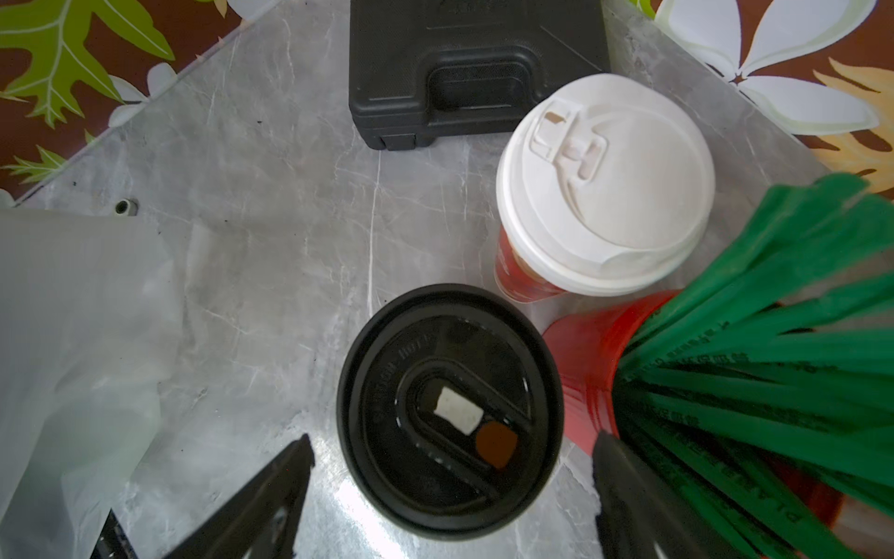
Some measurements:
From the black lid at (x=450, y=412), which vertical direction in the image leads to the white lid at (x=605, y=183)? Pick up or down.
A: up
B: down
A: up

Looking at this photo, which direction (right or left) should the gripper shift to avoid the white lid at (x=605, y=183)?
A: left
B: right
A: left

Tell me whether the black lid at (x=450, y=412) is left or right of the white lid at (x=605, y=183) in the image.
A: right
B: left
B: left

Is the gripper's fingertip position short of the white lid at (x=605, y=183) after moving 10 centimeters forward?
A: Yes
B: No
B: No

